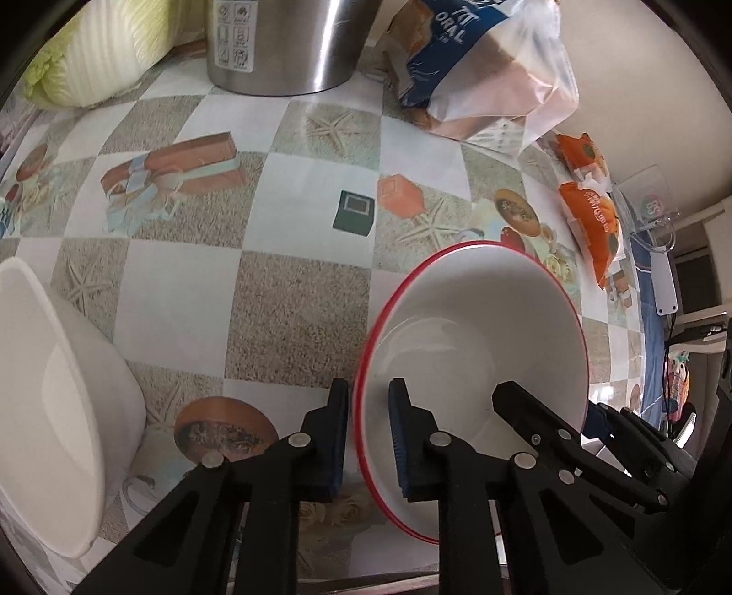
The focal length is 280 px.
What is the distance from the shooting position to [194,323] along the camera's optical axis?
0.113 meters

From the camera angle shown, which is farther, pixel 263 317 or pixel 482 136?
pixel 482 136

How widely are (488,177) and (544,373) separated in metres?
0.148

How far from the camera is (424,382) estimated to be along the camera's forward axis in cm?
13.6

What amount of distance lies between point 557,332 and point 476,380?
2.03 inches

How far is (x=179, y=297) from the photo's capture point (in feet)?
0.367

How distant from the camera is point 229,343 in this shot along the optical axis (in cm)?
11.7

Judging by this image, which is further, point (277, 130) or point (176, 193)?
point (277, 130)

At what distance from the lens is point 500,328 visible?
0.435 feet

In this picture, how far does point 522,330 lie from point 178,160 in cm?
21.1

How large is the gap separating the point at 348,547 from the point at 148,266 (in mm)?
181

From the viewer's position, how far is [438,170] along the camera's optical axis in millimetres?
166

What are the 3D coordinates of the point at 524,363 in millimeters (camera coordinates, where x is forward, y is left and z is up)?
(128, -83, -25)

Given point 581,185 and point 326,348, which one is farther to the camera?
point 581,185

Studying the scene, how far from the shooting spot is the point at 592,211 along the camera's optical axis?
17.7cm

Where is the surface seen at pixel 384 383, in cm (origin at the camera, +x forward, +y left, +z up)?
(12.9, -0.9, -3.2)

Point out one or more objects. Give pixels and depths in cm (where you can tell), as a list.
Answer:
- plain white bowl (55, 389)
- patterned tablecloth (183, 298): 11.2 cm

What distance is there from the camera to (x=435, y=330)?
140 mm
